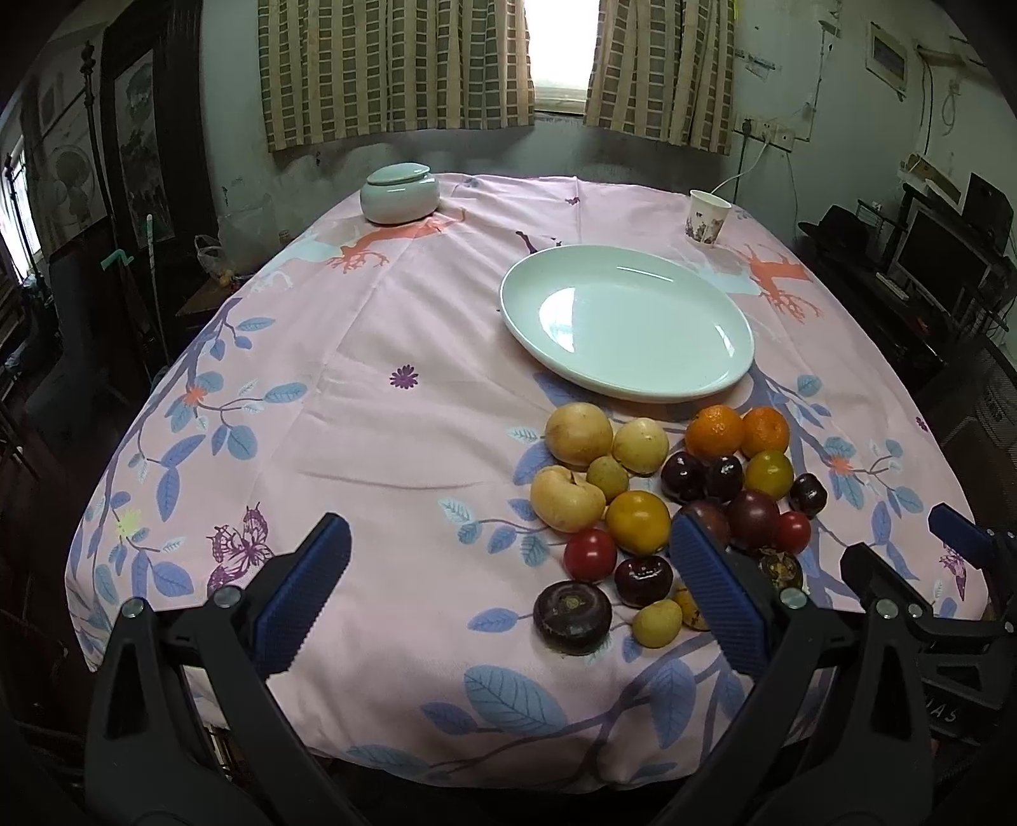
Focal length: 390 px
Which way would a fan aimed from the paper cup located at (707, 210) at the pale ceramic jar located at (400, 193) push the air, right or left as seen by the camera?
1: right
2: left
2
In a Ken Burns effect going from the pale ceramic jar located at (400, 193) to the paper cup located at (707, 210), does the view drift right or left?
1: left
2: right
2
